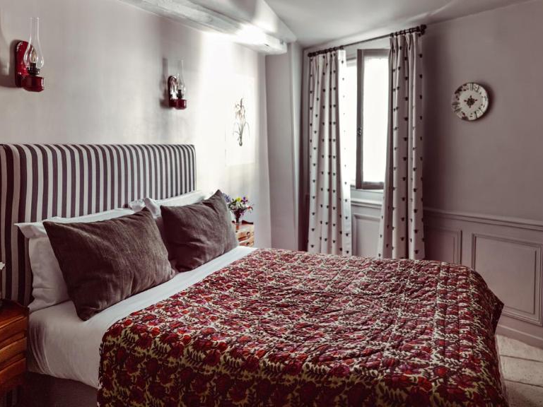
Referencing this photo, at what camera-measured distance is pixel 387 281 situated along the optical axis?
2.42 m

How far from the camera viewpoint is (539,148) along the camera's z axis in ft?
10.1

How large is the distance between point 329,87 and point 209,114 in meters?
1.33

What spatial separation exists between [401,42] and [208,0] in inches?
66.3

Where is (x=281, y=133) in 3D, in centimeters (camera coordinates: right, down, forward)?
(12, -76, 473)

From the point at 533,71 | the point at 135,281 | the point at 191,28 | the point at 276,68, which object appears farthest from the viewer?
the point at 276,68

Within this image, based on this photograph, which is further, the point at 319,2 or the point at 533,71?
the point at 319,2

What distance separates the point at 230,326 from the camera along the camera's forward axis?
6.17 ft

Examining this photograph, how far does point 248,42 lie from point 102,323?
3.01 meters

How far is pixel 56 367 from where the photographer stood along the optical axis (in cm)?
204

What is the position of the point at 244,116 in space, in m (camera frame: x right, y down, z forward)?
(-0.27, -0.88, 4.42)

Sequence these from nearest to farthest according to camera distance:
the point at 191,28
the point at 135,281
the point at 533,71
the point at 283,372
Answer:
the point at 283,372 < the point at 135,281 < the point at 533,71 < the point at 191,28

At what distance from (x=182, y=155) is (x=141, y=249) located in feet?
4.33

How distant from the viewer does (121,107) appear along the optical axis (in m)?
3.08

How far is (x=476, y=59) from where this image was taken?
11.2ft

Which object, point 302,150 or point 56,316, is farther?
point 302,150

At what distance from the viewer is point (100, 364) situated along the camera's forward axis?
6.06 feet

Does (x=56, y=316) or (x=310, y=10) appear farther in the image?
(x=310, y=10)

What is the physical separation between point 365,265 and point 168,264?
4.01ft

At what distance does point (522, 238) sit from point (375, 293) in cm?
170

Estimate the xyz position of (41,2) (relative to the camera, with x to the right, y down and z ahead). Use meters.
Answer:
(-1.31, -1.15, 2.55)

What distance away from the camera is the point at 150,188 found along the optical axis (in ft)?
10.5

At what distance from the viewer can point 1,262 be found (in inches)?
90.4
